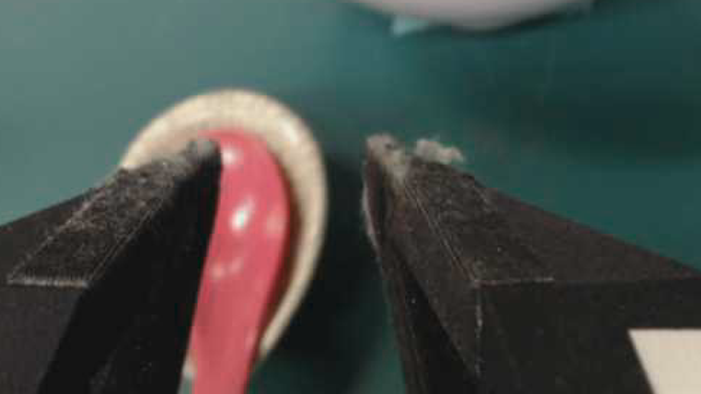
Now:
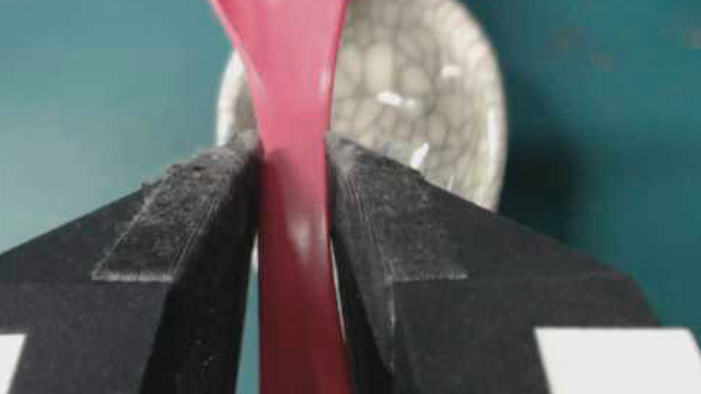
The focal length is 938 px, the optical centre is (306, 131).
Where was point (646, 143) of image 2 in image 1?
hidden
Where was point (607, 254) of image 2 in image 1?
hidden
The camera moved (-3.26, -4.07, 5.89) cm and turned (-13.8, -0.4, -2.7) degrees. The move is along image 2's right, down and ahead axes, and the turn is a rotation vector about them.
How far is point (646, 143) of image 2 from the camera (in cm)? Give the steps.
Match in image 1: hidden, so can't triangulate
Depth ≈ 21.3 cm
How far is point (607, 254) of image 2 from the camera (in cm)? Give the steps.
Match in image 1: hidden, so can't triangulate
Depth ≈ 20.6 cm
